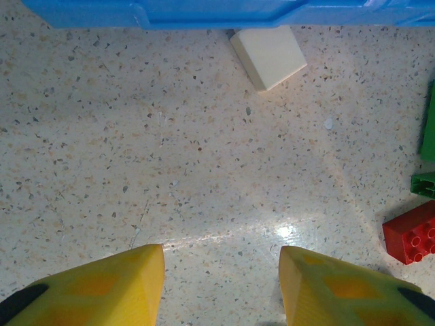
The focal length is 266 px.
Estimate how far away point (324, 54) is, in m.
0.18
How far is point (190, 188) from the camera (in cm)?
17.9
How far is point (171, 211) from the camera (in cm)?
17.9
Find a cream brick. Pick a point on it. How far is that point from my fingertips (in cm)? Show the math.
Where the fingertips would meet: at (220, 259), depth ~ 9.3 cm
Cream brick: at (269, 56), depth ~ 15.7 cm
Ahead = object depth - fingertip depth = 15.7 - 9.3 = 6.4 cm
Right of the fingertips ~ 2.9 cm
Down from the fingertips ~ -9.8 cm
Total distance = sqrt(ahead**2 + right**2 + down**2) = sqrt(6.4**2 + 2.9**2 + (-9.8)**2) = 12.1 cm
